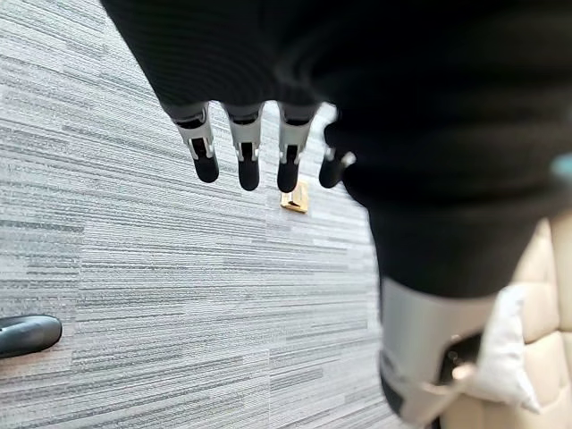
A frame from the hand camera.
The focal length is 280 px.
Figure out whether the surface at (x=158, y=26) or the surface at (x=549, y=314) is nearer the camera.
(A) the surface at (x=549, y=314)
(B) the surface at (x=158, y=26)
(B) the surface at (x=158, y=26)
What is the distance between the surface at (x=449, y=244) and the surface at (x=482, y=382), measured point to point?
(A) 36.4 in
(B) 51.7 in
(B) 51.7 in
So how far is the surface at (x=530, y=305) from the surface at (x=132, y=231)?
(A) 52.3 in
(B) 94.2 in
(A) 52.3 in
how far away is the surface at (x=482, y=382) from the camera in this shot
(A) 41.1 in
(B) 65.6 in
(A) 41.1 in
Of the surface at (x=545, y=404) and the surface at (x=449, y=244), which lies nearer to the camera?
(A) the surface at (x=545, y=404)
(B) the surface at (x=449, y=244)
(B) the surface at (x=449, y=244)
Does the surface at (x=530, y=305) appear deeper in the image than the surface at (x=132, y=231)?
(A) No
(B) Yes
(B) Yes
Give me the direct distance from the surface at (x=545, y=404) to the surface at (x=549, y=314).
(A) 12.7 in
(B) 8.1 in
(A) 12.7 in
